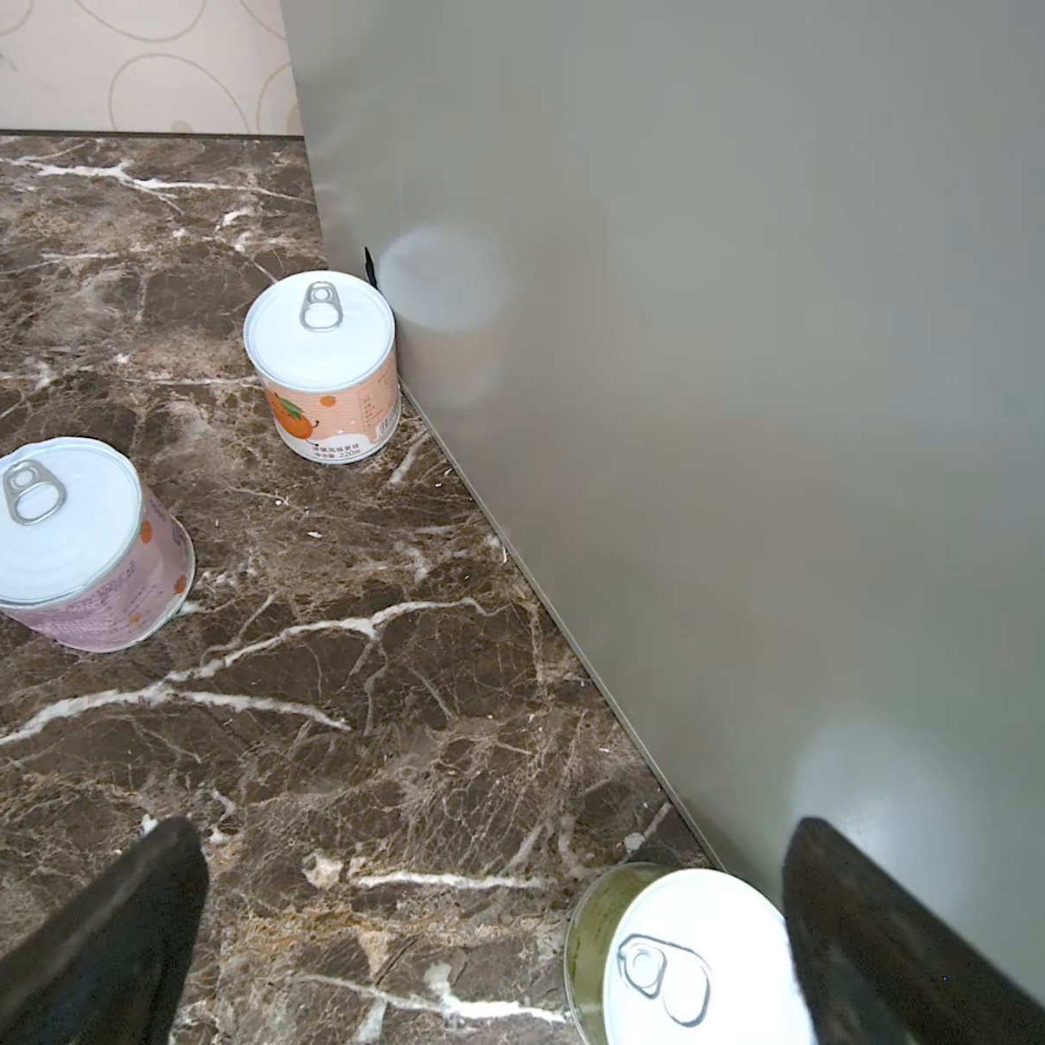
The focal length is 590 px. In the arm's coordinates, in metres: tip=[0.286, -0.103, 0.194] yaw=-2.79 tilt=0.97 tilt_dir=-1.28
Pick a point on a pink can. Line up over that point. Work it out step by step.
Pink can: pixel (66, 542)
Where the gripper would land: (449, 866)
Offset right in the image ≈ -0.163 m
Offset up in the image ≈ 0.112 m
Image right, in the arm's axes = (cos(yaw), sin(yaw)) = (cos(-2.79), sin(-2.79)) = (-0.939, -0.344)
Image up, in the arm's axes = (-sin(yaw), cos(yaw)) = (0.344, -0.939)
Move = offset right × image right + offset up × image up = -0.163 × (-0.939, -0.344) + 0.112 × (0.344, -0.939) = (0.192, -0.049) m
Goal = tip + move = (0.286, -0.103) + (0.192, -0.049) = (0.478, -0.152) m
Distance to move = √(0.192² + (-0.049)²) = 0.198 m
Lined up already (within 0.02 m)? 0.198 ≥ 0.02, so no
